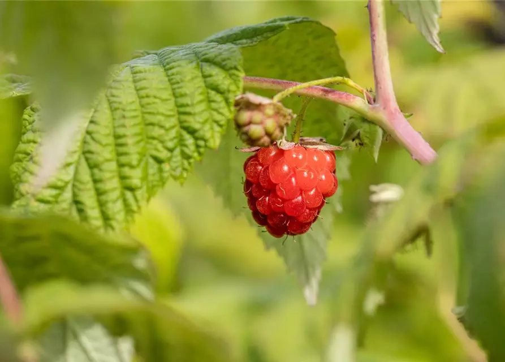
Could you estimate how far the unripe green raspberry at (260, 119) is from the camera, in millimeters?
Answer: 192
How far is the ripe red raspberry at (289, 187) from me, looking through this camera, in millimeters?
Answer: 211
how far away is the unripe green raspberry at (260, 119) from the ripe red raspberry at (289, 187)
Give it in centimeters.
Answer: 2.4
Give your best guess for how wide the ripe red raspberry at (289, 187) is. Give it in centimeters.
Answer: 2.0
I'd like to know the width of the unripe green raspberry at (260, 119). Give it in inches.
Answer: 0.4
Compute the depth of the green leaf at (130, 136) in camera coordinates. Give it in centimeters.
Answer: 20.0
